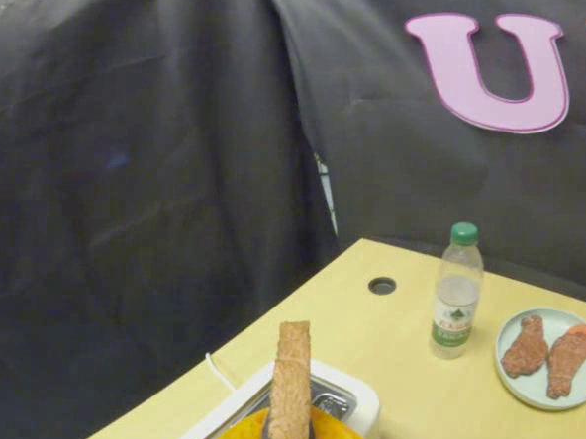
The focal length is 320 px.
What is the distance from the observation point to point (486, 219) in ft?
1.85

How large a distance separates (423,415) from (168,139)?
688mm

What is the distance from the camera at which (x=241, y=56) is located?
24.72 inches

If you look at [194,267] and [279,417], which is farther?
[194,267]

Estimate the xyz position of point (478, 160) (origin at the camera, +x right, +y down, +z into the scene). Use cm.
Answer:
(33.5, -14.2, 52.1)

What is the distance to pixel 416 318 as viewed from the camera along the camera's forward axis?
489 millimetres

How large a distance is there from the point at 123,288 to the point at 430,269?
0.63 meters

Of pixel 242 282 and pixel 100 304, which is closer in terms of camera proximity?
pixel 100 304

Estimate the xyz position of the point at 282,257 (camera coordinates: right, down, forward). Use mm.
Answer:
(-25, 106, 788)

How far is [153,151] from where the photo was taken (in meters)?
0.59

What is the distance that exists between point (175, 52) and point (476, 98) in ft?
1.91

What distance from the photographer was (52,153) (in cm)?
46.9

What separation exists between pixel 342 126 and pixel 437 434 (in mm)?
673

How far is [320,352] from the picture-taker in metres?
0.45

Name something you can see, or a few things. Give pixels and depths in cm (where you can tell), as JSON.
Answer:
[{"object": "pale wooden worktop", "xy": [442, 429], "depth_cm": 27.9}, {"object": "light blue plate", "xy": [552, 359], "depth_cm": 30.6}, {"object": "white toaster", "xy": [334, 399], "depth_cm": 21.2}, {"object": "clear plastic bottle", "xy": [456, 291]}]

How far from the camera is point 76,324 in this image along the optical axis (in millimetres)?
522

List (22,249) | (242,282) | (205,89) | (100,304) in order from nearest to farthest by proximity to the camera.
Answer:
(22,249) → (100,304) → (205,89) → (242,282)

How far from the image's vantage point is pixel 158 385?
2.084 ft
